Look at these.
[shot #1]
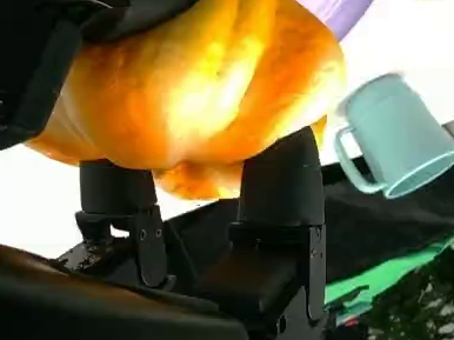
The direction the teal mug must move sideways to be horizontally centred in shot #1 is left.
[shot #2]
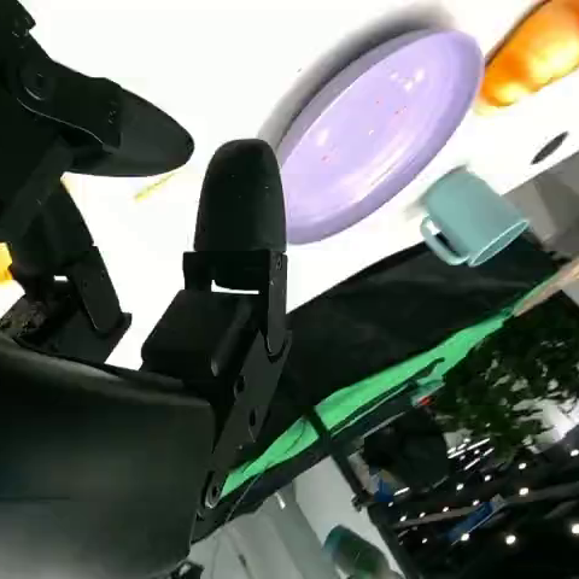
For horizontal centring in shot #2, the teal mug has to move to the left.
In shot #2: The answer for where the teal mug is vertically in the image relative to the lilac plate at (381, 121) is down.
